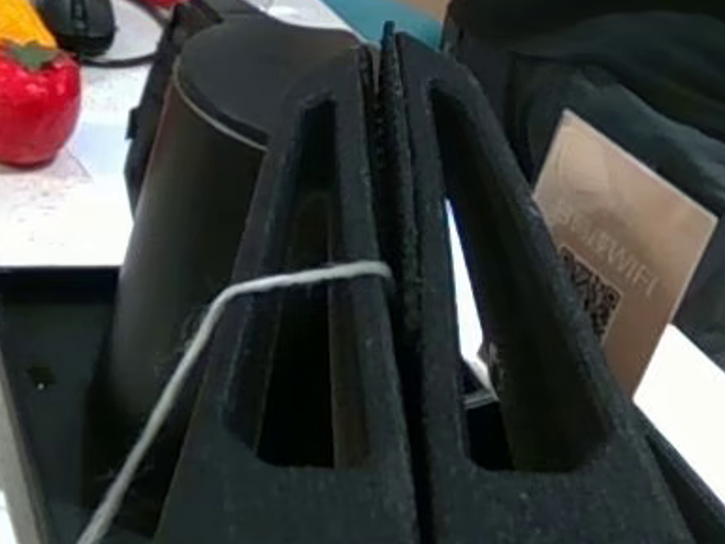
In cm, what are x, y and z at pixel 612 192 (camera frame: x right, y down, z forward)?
(11.5, -3.8, 56.8)

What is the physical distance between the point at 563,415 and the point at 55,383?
523 mm

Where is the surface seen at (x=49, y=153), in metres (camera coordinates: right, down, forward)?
(-0.197, -0.076, 0.752)

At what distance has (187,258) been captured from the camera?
18.78 inches

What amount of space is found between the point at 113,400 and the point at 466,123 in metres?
0.44

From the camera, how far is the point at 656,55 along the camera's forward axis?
2.841 ft

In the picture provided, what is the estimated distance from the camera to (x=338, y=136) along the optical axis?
0.356 feet

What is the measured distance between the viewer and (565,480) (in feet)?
0.26

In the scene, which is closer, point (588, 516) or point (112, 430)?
point (588, 516)

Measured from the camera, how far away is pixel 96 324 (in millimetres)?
628

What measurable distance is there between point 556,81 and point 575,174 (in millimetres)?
333

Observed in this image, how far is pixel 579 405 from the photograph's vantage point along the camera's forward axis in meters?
0.09

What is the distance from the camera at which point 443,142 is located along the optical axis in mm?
115

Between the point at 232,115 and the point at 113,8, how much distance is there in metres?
0.59

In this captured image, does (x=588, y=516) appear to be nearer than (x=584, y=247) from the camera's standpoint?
Yes

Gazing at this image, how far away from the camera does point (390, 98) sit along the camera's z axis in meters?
0.11

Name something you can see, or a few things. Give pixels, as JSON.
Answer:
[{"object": "string", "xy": [127, 473]}]
